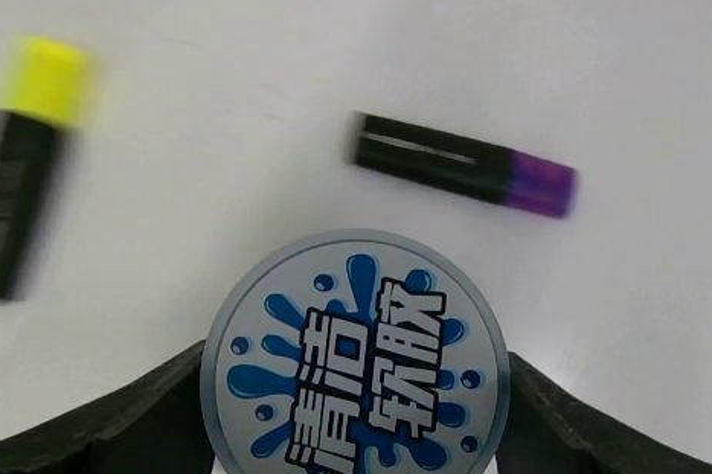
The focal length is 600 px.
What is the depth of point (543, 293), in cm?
28.4
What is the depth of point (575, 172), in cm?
28.6
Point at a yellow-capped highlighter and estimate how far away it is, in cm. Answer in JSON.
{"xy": [16, 166], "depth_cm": 22.8}
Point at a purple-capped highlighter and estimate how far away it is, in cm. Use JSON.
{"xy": [465, 166], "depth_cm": 26.9}
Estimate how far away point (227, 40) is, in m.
0.268
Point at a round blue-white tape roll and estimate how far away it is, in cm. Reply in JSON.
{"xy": [356, 383], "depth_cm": 10.9}
